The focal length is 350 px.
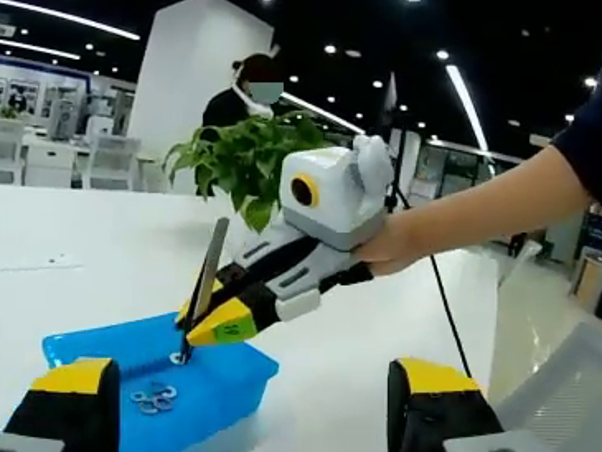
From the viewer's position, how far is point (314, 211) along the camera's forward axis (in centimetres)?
26.0

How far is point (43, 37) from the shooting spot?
3.830m

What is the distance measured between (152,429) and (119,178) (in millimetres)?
2984

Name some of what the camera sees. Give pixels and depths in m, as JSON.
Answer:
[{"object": "tweezers", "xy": [208, 274], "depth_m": 0.231}, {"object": "container", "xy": [213, 380], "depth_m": 0.311}]

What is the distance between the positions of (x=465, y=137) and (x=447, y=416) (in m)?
6.061

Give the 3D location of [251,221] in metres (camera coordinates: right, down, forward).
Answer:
(-0.105, -0.009, 0.734)

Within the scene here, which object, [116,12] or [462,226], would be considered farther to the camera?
[116,12]

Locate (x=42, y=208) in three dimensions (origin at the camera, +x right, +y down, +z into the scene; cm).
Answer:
(-61.4, -3.5, 66.5)

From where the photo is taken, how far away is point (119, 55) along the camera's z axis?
476.2 centimetres

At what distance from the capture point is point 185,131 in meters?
3.126

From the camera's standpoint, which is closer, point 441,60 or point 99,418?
point 99,418

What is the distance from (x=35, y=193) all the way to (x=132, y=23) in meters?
4.653

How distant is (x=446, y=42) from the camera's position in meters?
3.430

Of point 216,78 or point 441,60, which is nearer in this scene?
point 216,78

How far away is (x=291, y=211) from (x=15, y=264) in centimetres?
41.7

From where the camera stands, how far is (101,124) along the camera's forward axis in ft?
10.380

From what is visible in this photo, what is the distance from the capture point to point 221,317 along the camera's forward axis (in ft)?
0.747

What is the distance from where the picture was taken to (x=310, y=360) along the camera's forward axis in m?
0.400
